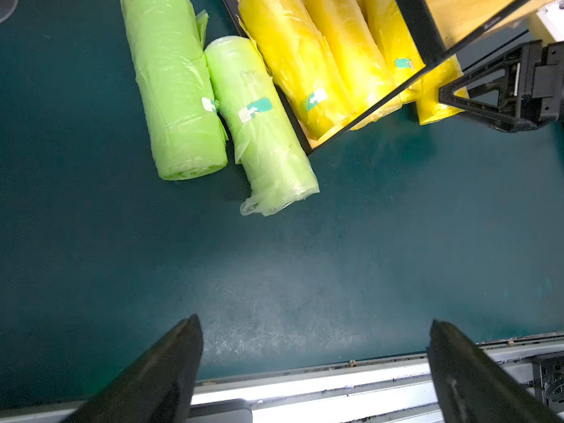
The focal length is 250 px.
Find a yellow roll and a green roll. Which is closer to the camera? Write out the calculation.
Yellow roll: pixel (293, 48), depth ≈ 21.4 cm
Green roll: pixel (188, 136), depth ≈ 18.2 cm
Compare the depths: 18.2 < 21.4
Closer to the camera: green roll
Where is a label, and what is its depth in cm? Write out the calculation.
Position in the image: (258, 106)
Edges: (239, 117), (270, 101)
Span in pixels = √((270 - 239)² + (117 - 101)²) = 35 px
Physical span ≈ 2.8 cm
Distance = focal length · physical span / span in pixels = 250 · 2.8 / 35 = 20.0 cm
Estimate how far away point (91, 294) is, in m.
0.19
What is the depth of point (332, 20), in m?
0.23
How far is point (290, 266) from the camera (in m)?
0.25
